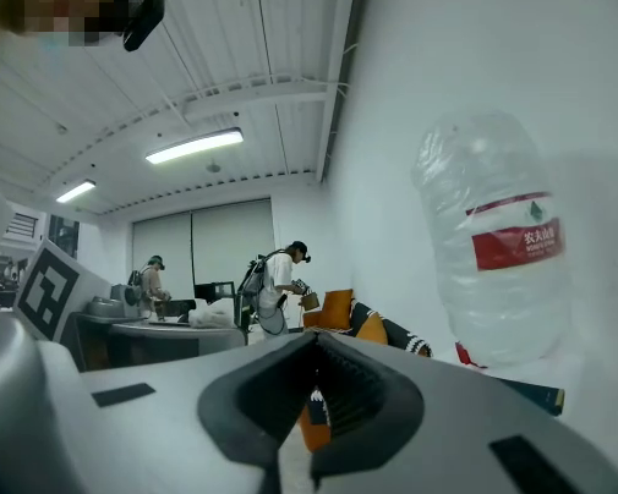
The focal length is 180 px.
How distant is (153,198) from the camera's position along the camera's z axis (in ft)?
10.89

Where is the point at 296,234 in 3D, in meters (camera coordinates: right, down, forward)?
(-0.217, -0.224, 3.249)

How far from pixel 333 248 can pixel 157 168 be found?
322.7cm

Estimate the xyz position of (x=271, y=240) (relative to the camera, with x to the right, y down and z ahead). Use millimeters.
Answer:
(-699, -122, 3389)

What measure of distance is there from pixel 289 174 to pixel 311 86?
1.99 meters

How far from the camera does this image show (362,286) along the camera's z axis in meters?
1.86

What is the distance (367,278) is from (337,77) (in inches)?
73.87

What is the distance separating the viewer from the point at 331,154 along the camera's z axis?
2.64 meters

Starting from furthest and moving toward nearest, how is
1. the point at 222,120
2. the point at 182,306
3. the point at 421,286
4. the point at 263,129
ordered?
the point at 182,306 → the point at 263,129 → the point at 222,120 → the point at 421,286

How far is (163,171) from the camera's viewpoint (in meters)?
2.56

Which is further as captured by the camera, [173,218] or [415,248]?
[173,218]

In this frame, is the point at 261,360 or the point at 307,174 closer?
the point at 261,360

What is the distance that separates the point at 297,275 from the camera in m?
3.14

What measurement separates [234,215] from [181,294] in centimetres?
189.3

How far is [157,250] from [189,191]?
1.41 m

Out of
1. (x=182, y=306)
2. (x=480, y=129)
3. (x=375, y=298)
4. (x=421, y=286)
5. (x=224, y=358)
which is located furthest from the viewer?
(x=182, y=306)

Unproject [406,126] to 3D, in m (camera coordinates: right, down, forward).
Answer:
(0.483, -0.607, 0.756)

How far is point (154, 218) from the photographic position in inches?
136.04

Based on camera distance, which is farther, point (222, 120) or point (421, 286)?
point (222, 120)

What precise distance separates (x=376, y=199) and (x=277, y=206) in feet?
7.74

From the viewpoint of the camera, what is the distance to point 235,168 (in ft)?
9.73

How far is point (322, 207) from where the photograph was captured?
3295mm

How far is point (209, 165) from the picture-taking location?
7.098 ft
